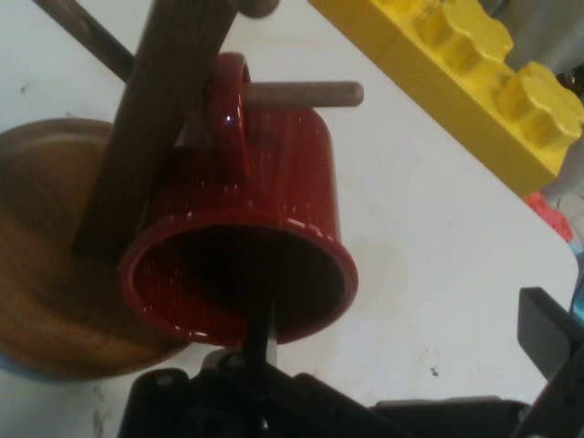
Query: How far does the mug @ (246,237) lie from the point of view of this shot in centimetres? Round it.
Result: Roughly 29 cm from the viewpoint.
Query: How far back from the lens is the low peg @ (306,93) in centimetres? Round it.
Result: The camera is 20 cm from the low peg @ (306,93).
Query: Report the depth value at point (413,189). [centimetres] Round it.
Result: The depth is 45 cm.
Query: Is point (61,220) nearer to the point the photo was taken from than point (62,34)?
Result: yep
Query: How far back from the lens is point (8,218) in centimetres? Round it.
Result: It's roughly 27 cm from the lens.
